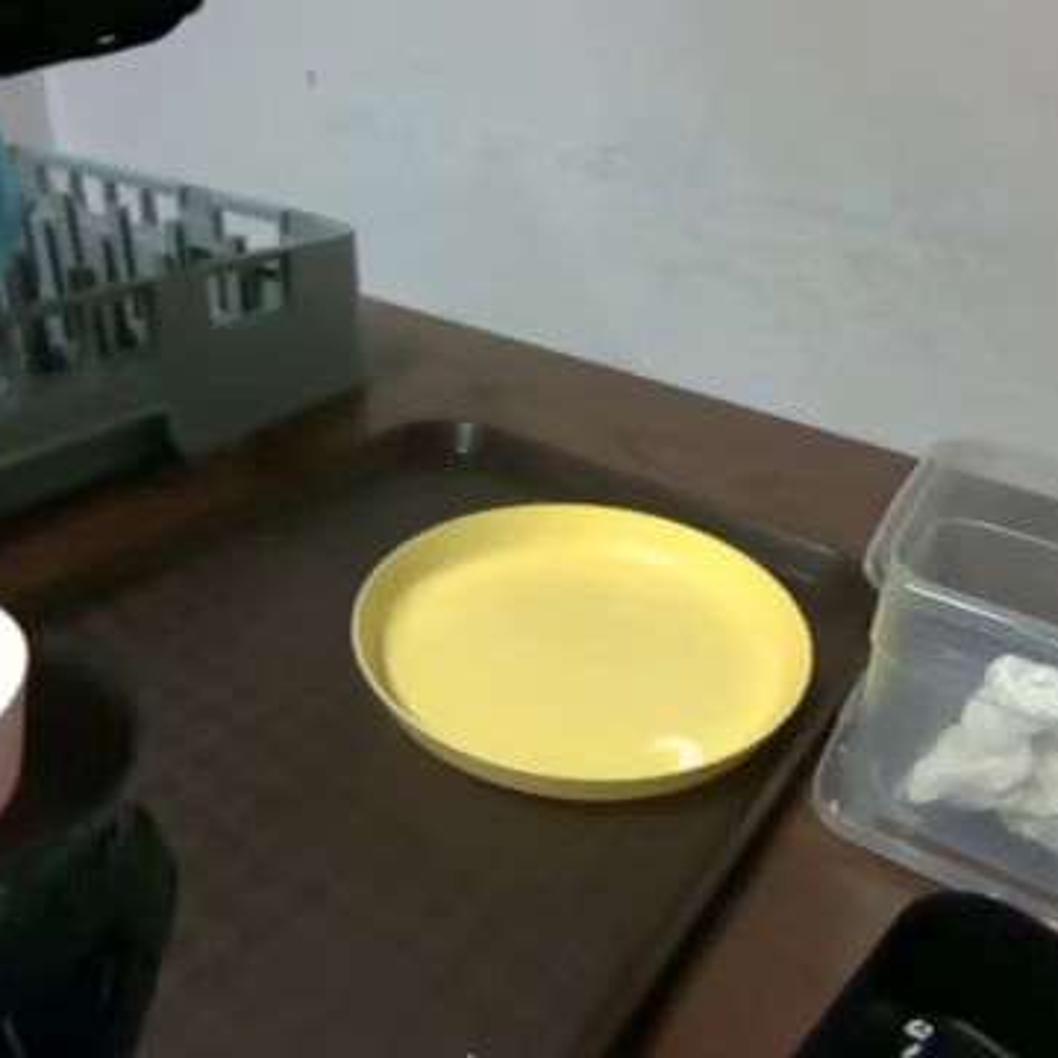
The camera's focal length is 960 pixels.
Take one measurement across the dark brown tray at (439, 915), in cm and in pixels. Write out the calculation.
Physical size ≈ 24.5 cm
Edge pixels: (139, 740), (815, 740)
Size in pixels = 815 - 139 = 676 px
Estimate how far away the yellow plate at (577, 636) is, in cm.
38.4
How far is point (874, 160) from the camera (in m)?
0.555
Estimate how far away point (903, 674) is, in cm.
30.0
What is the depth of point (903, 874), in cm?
31.6
